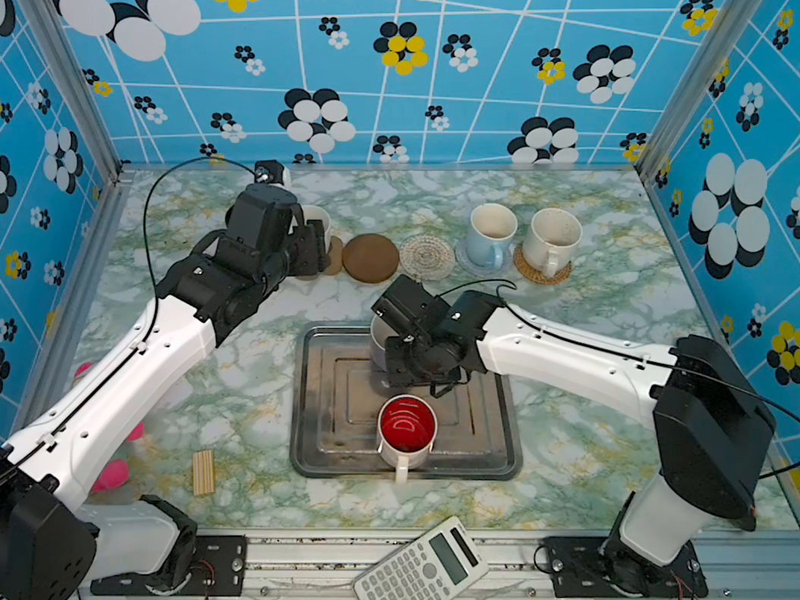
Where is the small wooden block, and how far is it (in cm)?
(203, 462), 82.8 cm
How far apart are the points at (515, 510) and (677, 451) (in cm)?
41.3
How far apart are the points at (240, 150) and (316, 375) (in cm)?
54.6
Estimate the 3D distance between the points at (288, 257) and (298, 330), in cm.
34.7
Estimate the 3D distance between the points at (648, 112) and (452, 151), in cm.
40.1
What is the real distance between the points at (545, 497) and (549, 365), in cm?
38.9
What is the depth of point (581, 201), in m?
1.163
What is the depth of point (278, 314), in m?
1.007
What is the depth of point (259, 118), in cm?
118.0
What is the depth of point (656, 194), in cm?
124.0
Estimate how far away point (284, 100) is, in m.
1.146
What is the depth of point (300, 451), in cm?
85.9
